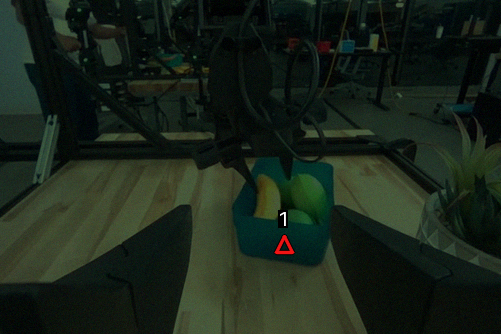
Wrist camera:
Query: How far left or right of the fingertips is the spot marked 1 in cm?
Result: right: 4.0cm
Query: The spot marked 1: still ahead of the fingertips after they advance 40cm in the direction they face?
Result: no
